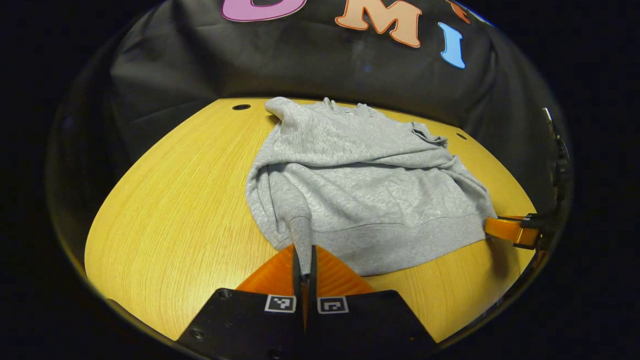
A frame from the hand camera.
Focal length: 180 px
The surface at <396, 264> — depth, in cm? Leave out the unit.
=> 14.3
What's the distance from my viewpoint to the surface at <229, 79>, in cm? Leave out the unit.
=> 42.9
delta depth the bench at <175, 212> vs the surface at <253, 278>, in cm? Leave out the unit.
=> 6.3
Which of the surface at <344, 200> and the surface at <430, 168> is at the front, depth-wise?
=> surface at <344, 200>
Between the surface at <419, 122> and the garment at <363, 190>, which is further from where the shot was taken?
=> surface at <419, 122>
